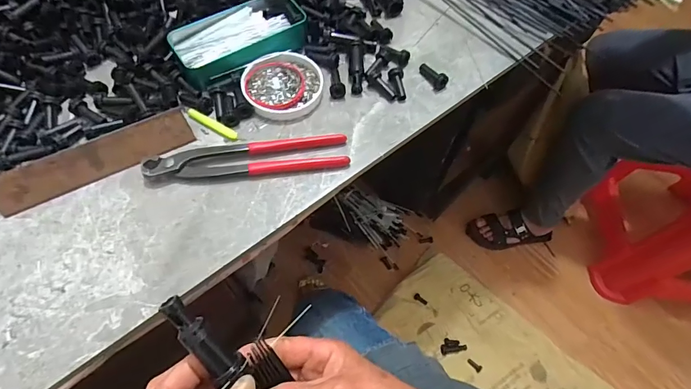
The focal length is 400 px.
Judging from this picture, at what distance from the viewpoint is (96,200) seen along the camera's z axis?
1.273 ft

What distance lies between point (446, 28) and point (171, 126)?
37.2 centimetres

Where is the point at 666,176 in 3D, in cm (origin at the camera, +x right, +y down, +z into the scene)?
(117.9, -6.7, 144.7)

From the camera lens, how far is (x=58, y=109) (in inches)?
17.16

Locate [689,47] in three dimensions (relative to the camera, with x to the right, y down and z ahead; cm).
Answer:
(80.4, -34.3, 92.0)

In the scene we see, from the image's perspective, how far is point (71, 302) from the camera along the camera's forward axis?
34.1cm

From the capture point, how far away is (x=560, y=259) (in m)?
1.232

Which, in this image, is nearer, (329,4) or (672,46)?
(329,4)

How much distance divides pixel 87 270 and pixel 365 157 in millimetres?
279

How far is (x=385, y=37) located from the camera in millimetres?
504

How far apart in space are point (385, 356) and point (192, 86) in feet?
1.301

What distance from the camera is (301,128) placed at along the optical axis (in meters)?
0.440

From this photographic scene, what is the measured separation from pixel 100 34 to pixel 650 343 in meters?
1.486

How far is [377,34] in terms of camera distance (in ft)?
1.635

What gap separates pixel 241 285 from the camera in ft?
3.767

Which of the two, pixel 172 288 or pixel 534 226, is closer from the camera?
pixel 172 288

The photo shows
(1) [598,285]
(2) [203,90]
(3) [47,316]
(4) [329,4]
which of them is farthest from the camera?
(1) [598,285]

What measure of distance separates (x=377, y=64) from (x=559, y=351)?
1033 millimetres

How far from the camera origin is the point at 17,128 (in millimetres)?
414

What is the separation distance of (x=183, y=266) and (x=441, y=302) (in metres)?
0.923

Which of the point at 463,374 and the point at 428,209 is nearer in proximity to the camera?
the point at 463,374

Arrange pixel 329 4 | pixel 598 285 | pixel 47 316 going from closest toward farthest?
1. pixel 47 316
2. pixel 329 4
3. pixel 598 285

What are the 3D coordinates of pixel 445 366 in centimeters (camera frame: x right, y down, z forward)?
(27.1, 46.4, 107.3)
